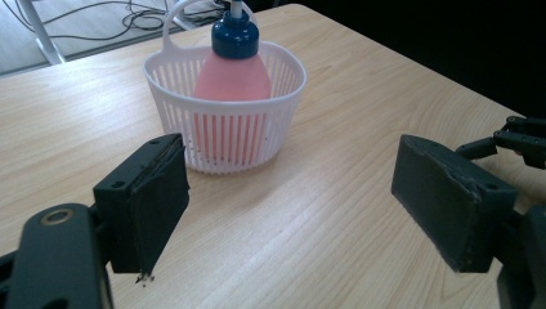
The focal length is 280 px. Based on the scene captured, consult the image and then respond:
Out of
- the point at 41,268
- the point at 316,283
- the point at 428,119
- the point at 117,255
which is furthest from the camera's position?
the point at 428,119

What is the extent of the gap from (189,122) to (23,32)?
194.0cm

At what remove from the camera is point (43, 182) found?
25.5 cm

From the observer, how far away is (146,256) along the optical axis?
0.07 meters

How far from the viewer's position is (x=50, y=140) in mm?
288

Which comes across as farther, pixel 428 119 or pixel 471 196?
pixel 428 119

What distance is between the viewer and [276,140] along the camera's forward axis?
0.27m

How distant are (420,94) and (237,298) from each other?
1.280 feet

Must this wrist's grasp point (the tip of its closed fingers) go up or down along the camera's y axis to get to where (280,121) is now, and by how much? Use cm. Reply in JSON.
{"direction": "up", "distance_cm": 2.5}

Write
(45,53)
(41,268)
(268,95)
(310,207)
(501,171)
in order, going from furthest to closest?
(45,53)
(501,171)
(310,207)
(268,95)
(41,268)

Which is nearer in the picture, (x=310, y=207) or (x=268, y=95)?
(x=268, y=95)

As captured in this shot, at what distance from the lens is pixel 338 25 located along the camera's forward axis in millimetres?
564

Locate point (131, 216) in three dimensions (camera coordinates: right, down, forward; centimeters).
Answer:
(-3.5, 1.5, 6.9)

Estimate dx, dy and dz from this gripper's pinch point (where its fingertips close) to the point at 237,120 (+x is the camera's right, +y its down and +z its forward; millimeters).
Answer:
(-33, -23, 117)

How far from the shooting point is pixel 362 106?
39.1 centimetres

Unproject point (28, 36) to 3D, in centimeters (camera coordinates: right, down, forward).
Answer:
(-132.0, -63.9, 150.2)

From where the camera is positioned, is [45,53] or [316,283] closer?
[316,283]

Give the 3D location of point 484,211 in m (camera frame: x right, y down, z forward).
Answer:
(0.051, 0.014, 0.067)

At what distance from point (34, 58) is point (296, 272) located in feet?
5.83

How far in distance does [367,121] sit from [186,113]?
9.61 inches

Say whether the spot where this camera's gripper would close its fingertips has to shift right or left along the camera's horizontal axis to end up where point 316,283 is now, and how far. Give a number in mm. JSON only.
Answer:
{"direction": "right", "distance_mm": 30}

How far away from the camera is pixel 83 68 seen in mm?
375

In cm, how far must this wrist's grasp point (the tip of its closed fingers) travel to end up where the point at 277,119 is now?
13.9

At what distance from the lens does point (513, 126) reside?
310 mm

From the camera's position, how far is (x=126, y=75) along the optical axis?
14.80 inches

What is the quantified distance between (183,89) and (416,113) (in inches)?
12.37

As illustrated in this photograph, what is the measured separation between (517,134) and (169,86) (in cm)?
36.8
